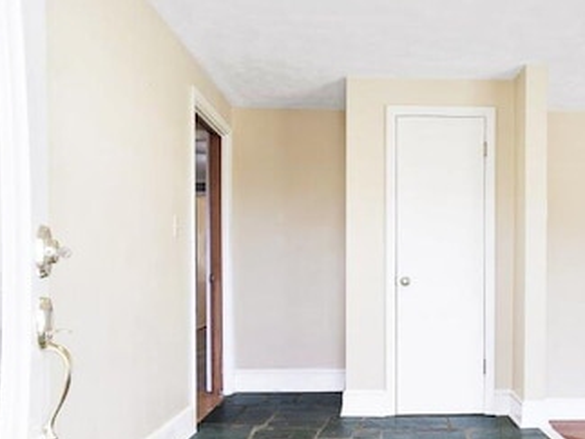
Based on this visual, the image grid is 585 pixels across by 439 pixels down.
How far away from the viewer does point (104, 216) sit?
2.22m

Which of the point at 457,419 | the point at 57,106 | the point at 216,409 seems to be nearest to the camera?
the point at 57,106

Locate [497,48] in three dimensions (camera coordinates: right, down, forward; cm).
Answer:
(119, -99, 289)

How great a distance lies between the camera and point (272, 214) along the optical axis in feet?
14.1

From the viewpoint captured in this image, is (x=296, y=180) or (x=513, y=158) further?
(x=296, y=180)

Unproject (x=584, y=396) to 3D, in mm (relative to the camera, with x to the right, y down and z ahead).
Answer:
(2282, 1383, 3559)

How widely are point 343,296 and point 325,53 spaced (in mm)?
1909

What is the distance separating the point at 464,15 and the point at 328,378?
2.83 m

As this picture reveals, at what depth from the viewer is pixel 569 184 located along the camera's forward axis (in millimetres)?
3740

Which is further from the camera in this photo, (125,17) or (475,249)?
(475,249)

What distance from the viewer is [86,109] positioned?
2108 millimetres

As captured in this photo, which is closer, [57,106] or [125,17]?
[57,106]

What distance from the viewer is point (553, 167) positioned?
3.77m

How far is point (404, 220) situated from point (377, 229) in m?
0.20

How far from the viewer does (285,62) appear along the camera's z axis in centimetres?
333

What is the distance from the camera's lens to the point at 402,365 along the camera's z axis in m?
3.33

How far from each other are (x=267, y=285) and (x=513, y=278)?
6.50 feet

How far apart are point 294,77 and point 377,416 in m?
2.33

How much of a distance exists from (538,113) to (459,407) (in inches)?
78.8

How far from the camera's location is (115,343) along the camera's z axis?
7.40 feet

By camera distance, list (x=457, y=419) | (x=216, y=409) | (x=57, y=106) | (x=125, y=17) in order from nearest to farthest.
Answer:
(x=57, y=106) < (x=125, y=17) < (x=457, y=419) < (x=216, y=409)

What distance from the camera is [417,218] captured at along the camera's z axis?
3.41 metres

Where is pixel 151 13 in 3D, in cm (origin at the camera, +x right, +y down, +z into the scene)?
(-63, -96, 271)
